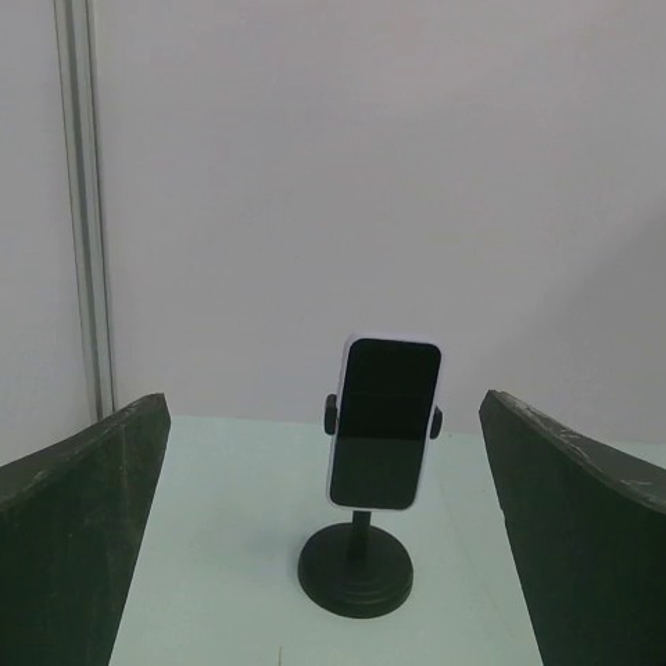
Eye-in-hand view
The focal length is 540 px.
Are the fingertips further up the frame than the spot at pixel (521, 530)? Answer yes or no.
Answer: yes
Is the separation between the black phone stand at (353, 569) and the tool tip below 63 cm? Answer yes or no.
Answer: yes
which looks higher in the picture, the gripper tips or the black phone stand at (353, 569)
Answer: the gripper tips
